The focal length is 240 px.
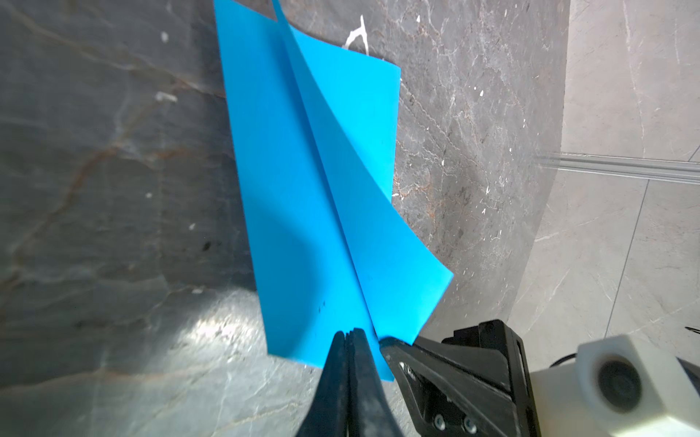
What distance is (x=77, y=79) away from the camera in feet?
0.188

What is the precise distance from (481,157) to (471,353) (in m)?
0.174

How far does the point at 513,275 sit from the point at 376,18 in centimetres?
59.4

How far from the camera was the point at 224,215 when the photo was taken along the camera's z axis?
0.285 ft

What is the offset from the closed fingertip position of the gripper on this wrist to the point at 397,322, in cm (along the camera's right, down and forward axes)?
(2.8, 0.9, 4.1)

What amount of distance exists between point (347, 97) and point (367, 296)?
9.3cm

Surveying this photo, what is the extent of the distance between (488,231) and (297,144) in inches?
12.27

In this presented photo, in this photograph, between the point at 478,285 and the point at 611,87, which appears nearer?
the point at 478,285

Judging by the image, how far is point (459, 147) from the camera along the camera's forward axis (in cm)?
20.7

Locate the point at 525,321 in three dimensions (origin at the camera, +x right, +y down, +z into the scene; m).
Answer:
(0.480, 0.293, 0.666)

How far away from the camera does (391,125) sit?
5.34 inches

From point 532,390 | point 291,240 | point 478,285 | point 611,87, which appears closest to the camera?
point 291,240

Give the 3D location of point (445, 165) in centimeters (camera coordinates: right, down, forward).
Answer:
(7.7, -3.1, 19.7)

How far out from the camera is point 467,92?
0.645ft

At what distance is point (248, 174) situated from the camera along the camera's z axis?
0.281ft

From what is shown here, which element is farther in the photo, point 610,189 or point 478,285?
point 610,189

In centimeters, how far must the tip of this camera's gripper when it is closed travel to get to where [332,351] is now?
1.4

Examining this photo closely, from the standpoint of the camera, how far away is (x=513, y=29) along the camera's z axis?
23.7cm

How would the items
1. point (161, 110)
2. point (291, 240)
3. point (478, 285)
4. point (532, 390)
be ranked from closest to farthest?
point (161, 110)
point (291, 240)
point (532, 390)
point (478, 285)

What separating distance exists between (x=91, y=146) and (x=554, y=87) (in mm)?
589

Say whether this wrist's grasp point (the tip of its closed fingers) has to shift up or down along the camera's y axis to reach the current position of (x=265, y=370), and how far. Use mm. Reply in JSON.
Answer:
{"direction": "down", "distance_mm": 21}

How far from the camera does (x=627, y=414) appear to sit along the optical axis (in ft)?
0.338

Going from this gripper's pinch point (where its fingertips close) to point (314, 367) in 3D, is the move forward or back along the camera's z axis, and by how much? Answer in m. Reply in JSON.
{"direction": "forward", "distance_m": 0.045}

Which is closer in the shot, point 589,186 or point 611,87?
point 611,87

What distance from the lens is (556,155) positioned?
24.01 inches

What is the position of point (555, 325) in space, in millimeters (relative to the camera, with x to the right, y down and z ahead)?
(534, 287, 632)

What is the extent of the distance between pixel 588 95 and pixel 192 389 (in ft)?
2.520
